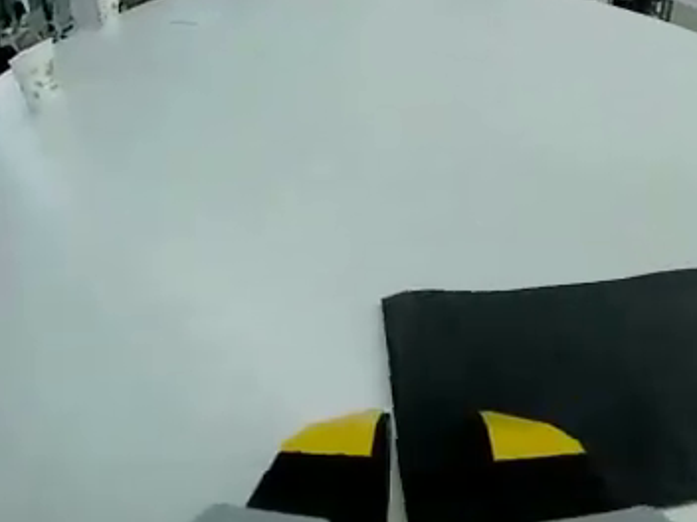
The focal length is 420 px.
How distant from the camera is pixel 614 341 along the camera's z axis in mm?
135

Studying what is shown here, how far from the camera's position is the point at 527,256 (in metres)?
0.180

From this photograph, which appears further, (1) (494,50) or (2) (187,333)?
(1) (494,50)

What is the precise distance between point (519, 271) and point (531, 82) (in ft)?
0.782

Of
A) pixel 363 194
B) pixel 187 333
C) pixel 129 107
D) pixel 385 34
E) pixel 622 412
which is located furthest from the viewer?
pixel 385 34

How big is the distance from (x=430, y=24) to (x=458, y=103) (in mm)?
252

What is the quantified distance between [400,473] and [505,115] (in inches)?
9.99

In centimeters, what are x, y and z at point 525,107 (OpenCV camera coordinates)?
(13.4, -11.9, 28.6)

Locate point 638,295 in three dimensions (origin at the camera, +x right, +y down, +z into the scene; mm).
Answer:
(122, 17, 147)

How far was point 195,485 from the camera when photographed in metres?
0.125

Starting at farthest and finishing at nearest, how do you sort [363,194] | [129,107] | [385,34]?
[385,34] → [129,107] → [363,194]

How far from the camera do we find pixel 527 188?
0.215 metres

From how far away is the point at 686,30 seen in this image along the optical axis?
56.3cm

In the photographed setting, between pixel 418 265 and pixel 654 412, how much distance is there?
11.7 centimetres

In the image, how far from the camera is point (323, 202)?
223 mm

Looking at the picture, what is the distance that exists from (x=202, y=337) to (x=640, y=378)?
0.572ft

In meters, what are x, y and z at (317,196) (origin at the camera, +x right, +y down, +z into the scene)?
(-0.017, -0.035, 0.226)

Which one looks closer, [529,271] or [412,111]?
[529,271]

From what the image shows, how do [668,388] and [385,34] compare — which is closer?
[668,388]

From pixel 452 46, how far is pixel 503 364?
1.245 feet

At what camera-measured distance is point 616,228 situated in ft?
0.608

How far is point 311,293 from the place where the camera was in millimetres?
180

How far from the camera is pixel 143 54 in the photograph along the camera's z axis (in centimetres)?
53.5
